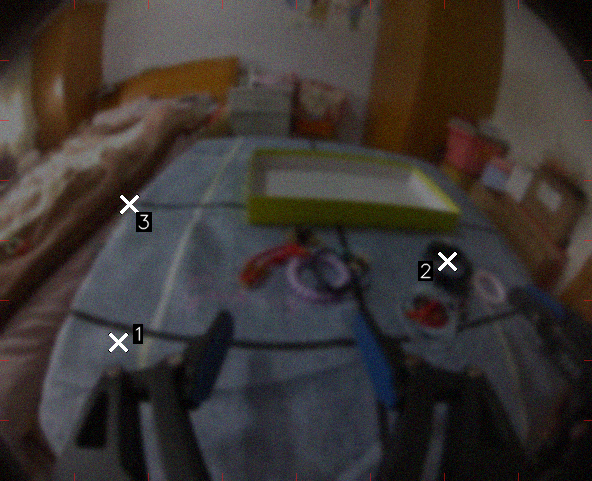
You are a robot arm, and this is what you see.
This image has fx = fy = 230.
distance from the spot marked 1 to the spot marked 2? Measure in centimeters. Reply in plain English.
I get 32.7cm.

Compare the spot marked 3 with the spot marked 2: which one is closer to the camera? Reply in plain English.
Closer: the spot marked 2

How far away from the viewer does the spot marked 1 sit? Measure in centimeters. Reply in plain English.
I'd say 12.1cm.

